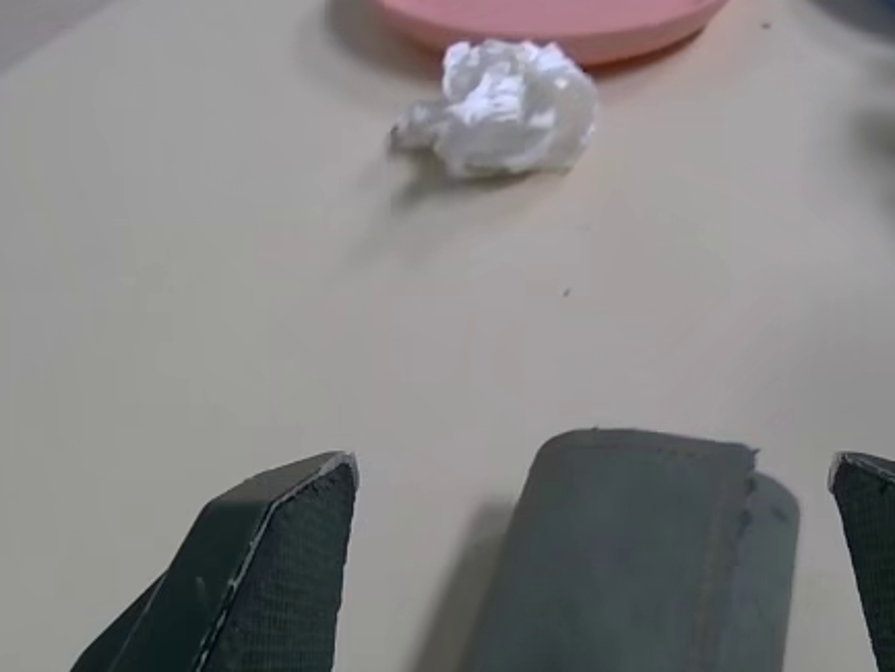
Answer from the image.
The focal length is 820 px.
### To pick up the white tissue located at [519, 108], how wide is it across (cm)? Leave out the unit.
4.6

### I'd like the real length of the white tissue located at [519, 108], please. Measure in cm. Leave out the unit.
7.2

